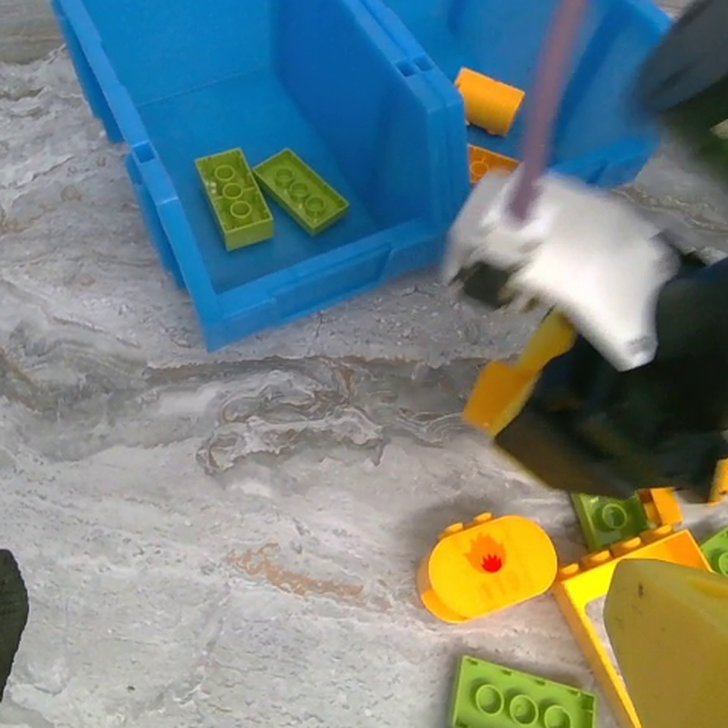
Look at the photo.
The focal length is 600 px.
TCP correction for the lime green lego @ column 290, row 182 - Left: 1.2 centimetres, up: 1.1 centimetres.
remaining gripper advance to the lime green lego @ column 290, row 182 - 34.4 centimetres.
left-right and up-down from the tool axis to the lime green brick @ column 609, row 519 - Right: 15.9 centimetres, down: 13.6 centimetres.
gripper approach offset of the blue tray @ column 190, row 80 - 41.9 centimetres.
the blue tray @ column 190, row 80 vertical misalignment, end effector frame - Up: 7.3 centimetres.
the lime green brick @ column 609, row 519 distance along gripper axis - 18.1 centimetres.
